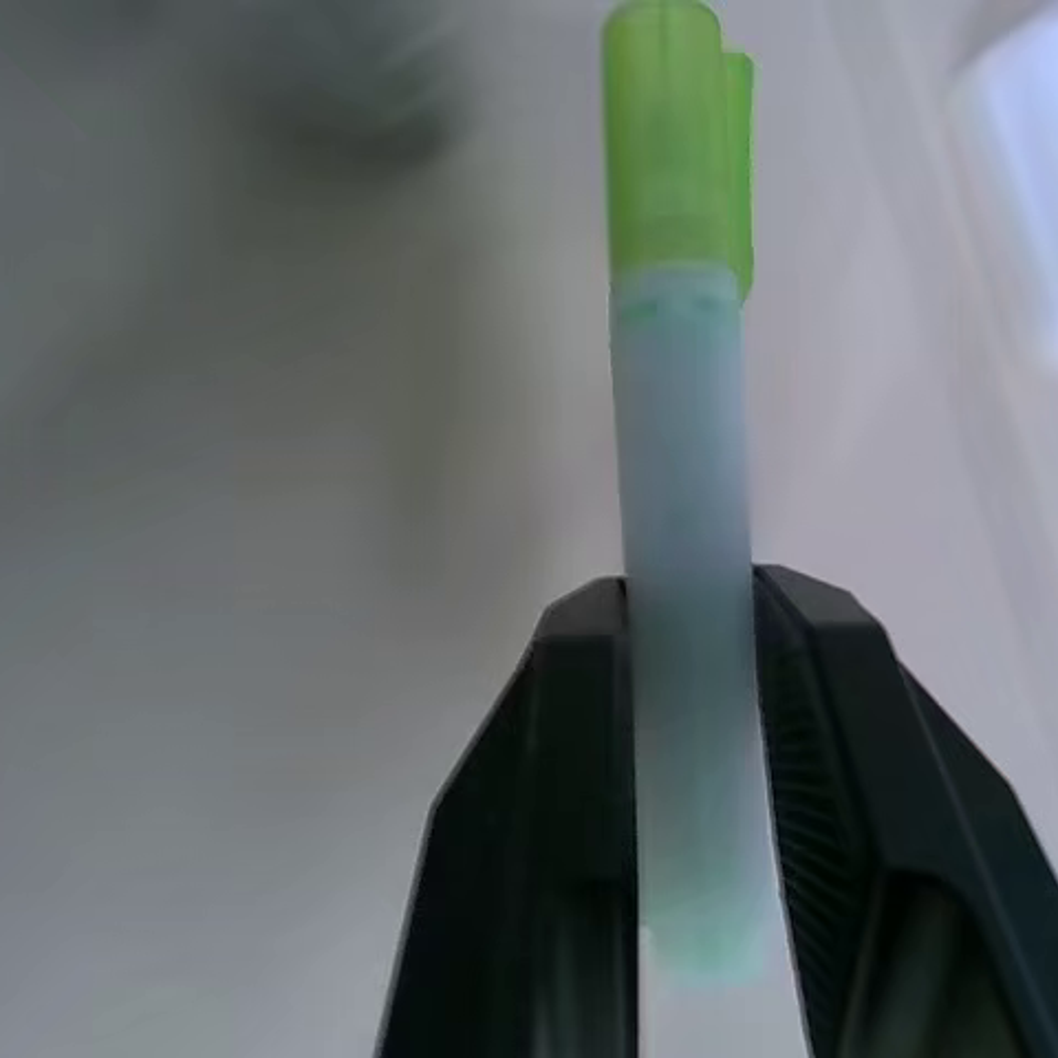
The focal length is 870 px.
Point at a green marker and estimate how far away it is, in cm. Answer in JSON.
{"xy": [679, 461], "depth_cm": 9.2}
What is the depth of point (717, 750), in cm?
9.1
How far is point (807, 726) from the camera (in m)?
0.070
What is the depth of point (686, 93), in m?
0.091
